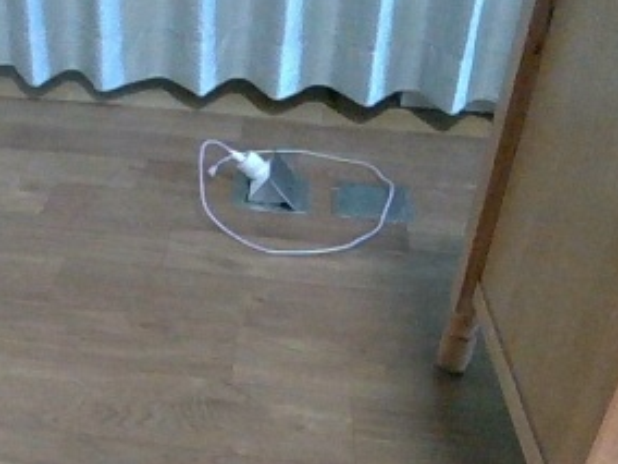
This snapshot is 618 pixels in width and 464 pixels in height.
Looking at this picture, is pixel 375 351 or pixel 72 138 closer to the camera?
pixel 375 351

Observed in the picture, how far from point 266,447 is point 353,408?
12.1cm

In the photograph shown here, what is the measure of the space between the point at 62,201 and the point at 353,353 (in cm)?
54.1

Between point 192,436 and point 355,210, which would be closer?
point 192,436

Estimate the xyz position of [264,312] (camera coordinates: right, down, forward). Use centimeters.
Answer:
(-5.8, 10.4, 111.9)

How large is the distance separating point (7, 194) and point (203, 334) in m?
0.467

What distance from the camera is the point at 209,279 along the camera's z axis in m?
1.172

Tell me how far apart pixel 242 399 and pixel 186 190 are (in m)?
0.520

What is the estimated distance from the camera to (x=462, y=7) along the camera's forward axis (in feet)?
5.449

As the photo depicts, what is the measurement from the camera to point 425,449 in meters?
0.933

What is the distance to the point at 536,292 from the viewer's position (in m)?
0.795

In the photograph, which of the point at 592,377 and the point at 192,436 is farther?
the point at 192,436

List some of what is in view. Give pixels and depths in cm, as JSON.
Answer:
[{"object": "wooden floor", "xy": [22, 360], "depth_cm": 97.4}]

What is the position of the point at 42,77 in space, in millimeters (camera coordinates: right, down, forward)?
(-526, -306, 1686)

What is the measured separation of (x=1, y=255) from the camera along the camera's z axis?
1.166 metres

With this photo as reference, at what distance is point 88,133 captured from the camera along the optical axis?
1.556 m

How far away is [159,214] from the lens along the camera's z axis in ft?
4.327

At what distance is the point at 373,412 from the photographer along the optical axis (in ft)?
3.191
